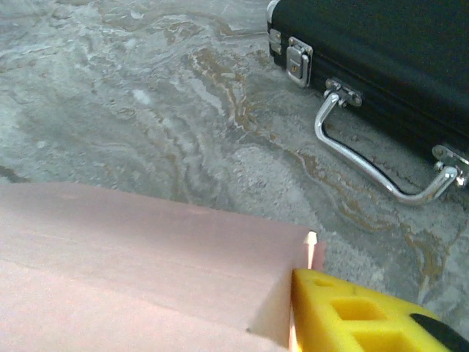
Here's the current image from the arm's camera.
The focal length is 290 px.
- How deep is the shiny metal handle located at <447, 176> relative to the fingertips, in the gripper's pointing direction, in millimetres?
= 89
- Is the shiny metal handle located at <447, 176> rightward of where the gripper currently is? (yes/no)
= Yes
